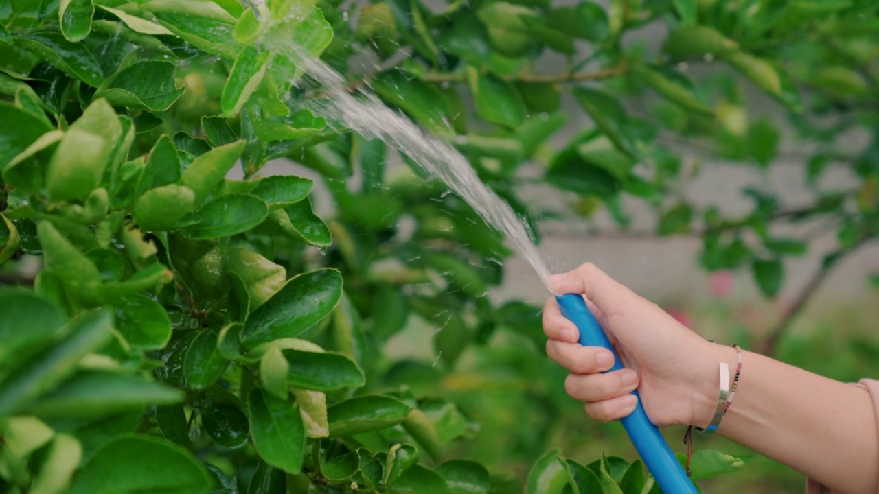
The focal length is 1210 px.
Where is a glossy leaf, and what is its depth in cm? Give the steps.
Pixel: (103, 396)
Endpoints: (27, 408), (178, 390)
Apparent size = √((178 - 27)² + (408 - 390)²) = 152 px
Physical size ≈ 10.0 cm
Distance = focal length × physical size / apparent size = 1210 × 10.0 / 152 = 79.6 cm
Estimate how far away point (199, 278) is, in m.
0.996
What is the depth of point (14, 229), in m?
0.965
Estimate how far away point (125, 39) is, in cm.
107.6
